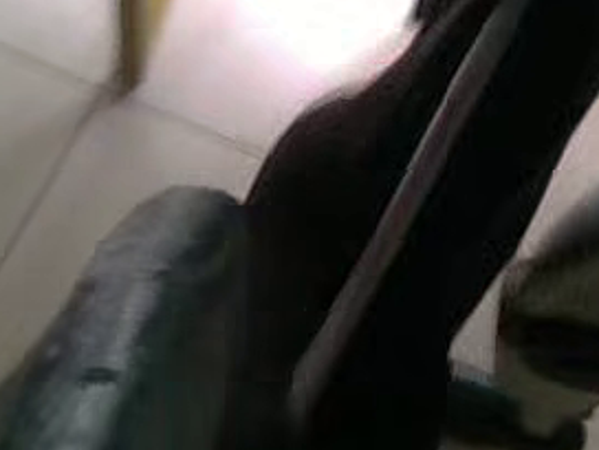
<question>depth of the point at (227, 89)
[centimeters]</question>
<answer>97.4 centimeters</answer>
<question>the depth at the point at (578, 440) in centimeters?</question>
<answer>85.5 centimeters</answer>
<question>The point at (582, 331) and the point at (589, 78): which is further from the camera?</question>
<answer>the point at (582, 331)</answer>
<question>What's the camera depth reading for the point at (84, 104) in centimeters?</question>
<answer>94.8 centimeters</answer>
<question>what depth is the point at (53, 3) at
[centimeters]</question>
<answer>98.5 centimeters</answer>
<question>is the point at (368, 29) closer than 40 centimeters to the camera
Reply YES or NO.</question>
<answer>NO</answer>
